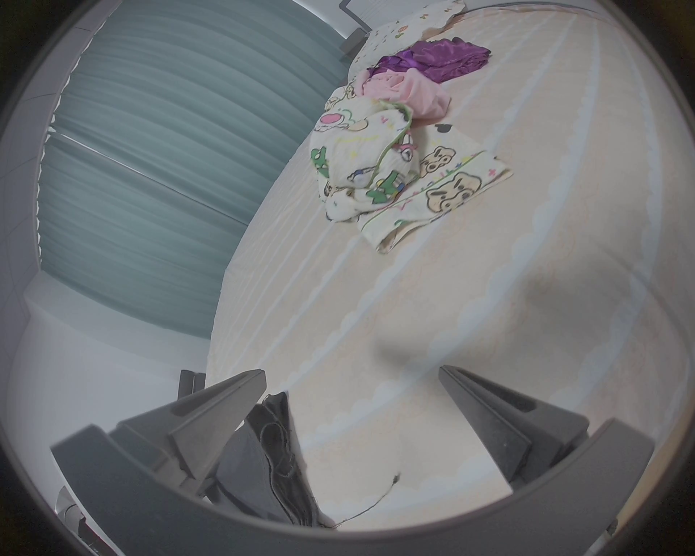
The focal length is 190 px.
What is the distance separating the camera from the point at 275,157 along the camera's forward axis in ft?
4.034

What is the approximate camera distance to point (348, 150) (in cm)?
16.0

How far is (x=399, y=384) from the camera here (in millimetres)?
123

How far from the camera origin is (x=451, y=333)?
0.112 meters

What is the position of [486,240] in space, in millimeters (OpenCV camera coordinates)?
(99, -27, 113)

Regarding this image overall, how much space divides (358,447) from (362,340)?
0.303 feet

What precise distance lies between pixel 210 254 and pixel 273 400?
176.4 centimetres

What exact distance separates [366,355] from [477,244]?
0.406ft

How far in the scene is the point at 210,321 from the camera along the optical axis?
6.253 ft

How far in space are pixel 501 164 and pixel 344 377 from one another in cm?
22.9

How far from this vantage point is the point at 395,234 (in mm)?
168

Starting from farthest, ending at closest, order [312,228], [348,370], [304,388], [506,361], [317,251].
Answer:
[312,228], [317,251], [304,388], [348,370], [506,361]

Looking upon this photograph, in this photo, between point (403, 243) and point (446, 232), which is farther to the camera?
point (403, 243)

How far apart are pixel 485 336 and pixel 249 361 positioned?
396mm

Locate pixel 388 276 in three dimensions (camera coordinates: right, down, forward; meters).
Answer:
(0.037, -0.002, 0.168)

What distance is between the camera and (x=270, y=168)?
49.84 inches

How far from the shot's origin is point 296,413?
187 millimetres

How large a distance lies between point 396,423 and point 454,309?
0.297 ft

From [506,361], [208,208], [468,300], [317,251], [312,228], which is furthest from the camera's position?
[208,208]

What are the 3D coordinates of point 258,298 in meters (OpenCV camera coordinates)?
(-0.208, 0.047, 0.414)

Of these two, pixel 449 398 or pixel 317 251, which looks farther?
pixel 317 251

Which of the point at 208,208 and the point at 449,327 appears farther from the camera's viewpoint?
the point at 208,208

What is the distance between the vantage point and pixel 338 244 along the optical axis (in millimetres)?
247
